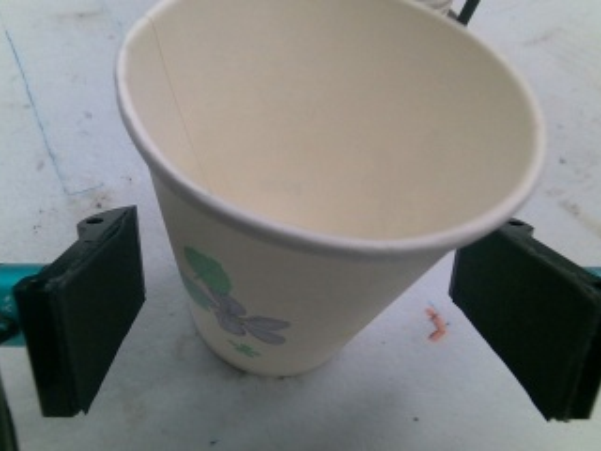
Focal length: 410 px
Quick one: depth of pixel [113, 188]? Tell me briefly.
5.7 inches.
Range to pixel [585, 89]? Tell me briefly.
Maybe 9.7 inches.
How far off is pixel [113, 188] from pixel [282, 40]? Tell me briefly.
Estimated: 3.4 inches.
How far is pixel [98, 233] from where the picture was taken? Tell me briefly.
Estimated at 3.1 inches.
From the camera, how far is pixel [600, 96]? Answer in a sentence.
It's roughly 9.6 inches from the lens.
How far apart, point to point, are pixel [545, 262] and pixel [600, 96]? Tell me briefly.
Looks like 8.8 inches.
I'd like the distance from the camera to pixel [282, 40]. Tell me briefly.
Around 3.7 inches.
